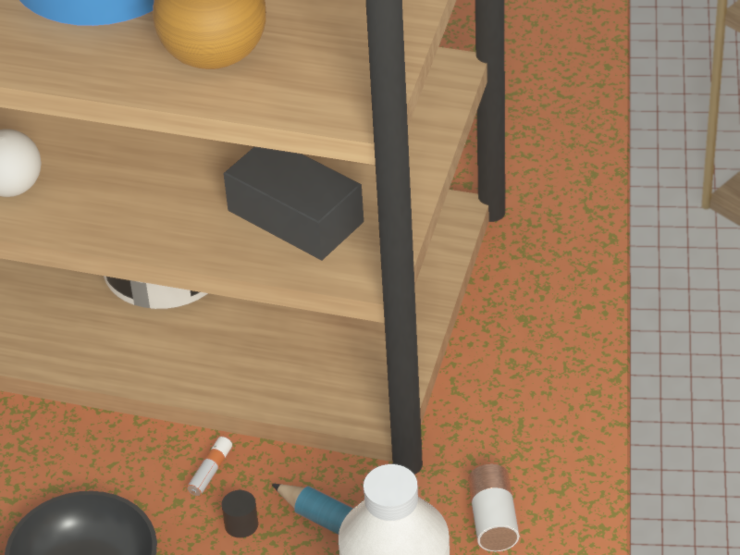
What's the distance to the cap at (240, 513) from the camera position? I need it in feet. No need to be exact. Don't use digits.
five feet
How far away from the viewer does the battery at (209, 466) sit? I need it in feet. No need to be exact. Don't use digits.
five feet
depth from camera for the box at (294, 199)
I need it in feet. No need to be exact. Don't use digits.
five feet
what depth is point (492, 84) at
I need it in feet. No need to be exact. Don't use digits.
five feet
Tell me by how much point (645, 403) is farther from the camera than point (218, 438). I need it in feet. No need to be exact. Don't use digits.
four feet
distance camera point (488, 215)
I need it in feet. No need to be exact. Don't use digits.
six feet
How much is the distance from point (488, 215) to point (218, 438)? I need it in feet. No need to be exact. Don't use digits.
one foot
